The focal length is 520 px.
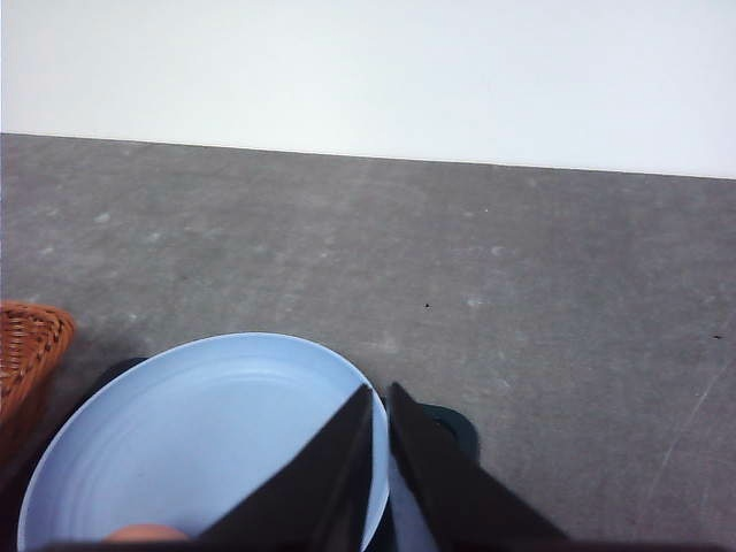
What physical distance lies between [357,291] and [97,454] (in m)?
0.231

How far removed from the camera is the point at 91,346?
1.365 ft

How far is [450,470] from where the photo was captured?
0.271 feet

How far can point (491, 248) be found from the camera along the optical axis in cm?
51.4

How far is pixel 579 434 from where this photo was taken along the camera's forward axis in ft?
1.113

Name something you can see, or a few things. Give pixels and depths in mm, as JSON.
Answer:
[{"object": "plate", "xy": [208, 427], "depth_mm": 338}, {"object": "egg", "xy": [144, 533], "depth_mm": 248}]

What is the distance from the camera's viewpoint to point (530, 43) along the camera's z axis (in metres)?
0.580

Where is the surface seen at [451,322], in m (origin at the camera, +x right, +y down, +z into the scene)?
(0.061, 0.040, 0.429)

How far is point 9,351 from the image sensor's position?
361 millimetres

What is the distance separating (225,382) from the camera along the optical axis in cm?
36.1

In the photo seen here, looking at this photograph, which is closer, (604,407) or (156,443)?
(156,443)

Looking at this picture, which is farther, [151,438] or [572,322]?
[572,322]

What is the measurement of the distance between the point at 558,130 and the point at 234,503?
0.539m

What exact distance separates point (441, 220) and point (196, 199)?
286 mm

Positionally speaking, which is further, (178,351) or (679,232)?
(679,232)

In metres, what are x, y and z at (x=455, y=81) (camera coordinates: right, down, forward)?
(0.093, -0.230, 0.620)

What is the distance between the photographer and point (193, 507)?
0.978ft

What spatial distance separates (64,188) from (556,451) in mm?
625
